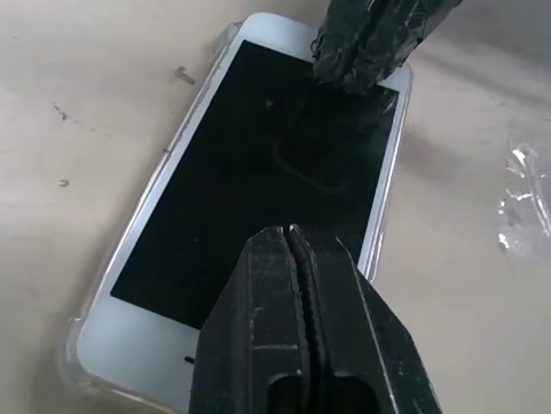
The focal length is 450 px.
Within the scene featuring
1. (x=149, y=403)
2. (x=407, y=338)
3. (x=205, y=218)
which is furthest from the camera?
(x=205, y=218)

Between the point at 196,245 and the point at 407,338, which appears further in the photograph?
the point at 196,245

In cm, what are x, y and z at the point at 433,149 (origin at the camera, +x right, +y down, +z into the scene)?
(4.8, -1.7, 14.2)

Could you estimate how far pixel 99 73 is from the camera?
5.20 inches

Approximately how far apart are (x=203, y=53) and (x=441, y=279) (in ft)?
0.32

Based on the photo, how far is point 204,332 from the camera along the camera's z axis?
0.07 meters

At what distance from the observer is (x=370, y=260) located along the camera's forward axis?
115 millimetres

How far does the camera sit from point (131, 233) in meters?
0.10

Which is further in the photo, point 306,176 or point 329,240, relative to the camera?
point 306,176

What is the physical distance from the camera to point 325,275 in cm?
7.2

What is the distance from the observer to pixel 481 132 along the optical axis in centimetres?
15.1

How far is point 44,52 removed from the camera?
0.433ft

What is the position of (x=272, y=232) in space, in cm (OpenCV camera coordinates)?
(-0.1, 0.5, 9.4)

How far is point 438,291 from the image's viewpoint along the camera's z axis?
0.12m

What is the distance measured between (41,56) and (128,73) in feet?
0.09

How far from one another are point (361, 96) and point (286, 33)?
0.03 metres
